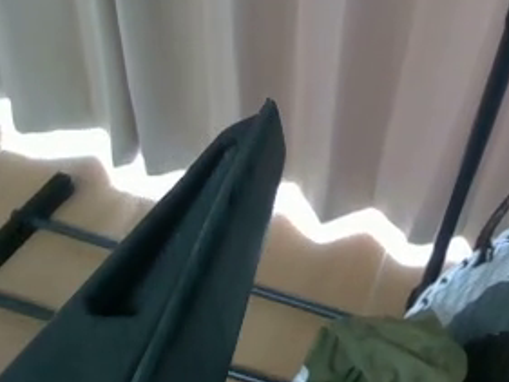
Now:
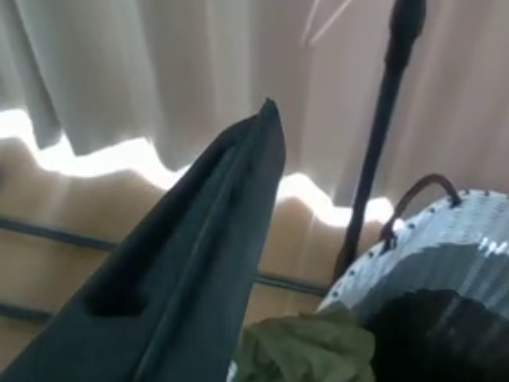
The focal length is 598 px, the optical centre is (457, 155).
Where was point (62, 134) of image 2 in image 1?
[138, 153]
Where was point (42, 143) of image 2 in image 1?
[118, 161]
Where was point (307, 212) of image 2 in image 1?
[377, 250]
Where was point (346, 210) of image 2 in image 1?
[425, 247]
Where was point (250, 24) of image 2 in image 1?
[342, 31]
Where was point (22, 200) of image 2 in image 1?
[95, 212]
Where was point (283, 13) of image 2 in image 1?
[377, 19]
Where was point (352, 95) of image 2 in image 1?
[438, 115]
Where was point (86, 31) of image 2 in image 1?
[178, 36]
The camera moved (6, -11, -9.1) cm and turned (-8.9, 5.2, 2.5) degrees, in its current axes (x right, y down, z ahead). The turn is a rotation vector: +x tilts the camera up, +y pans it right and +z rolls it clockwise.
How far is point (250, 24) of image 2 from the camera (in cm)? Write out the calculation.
Match in image 1: (342, 31)
Lens distortion: small
With the camera's turn undone = (342, 31) rotated by (8.9, -5.2, -2.5) degrees = (270, -67)
Disparity in y = -67 - 24 = -91 px
Pixels from centre = -67 - 155 = -222 px
Depth = (focal length × move down - pixels from centre × move ahead) / disparity = (598 × (-11) - (-222) × (-9.1)) / (-91) = (-6578 - 2020.2) / (-91) = -8598.2 / (-91) = 94.5 cm
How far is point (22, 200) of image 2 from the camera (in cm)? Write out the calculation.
Match in image 1: (95, 212)
Lens distortion: too large to triangulate
Depth ≈ 109.4 cm
